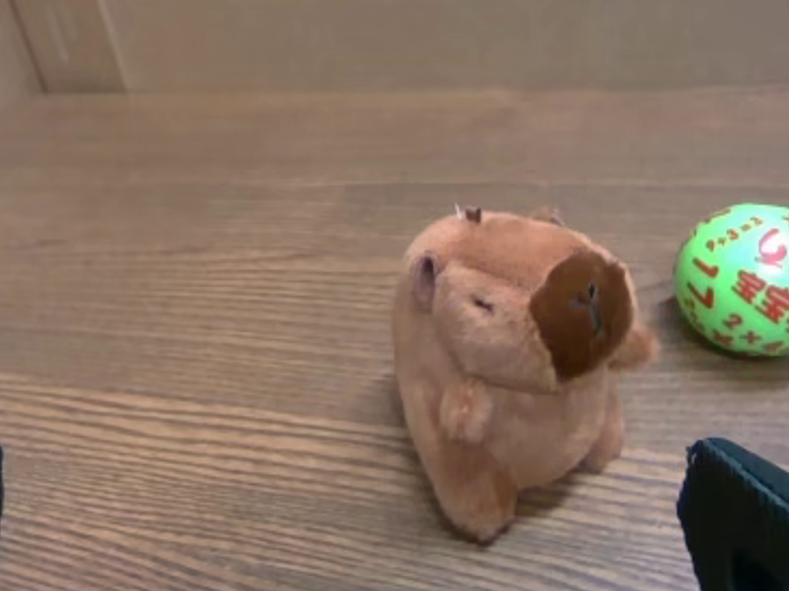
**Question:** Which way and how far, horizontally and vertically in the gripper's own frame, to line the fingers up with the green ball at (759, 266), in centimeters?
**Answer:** You'd move 16.5 cm right and 6.8 cm down.

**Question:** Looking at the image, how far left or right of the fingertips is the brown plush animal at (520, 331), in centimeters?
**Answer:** 5.3 cm right, approximately.

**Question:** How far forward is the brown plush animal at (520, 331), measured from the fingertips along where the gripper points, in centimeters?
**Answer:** About 10.3 cm.

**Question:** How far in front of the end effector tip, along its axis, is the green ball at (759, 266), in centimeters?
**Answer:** Around 17.0 cm to go.

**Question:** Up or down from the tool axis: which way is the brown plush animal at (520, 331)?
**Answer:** Move the gripper down.

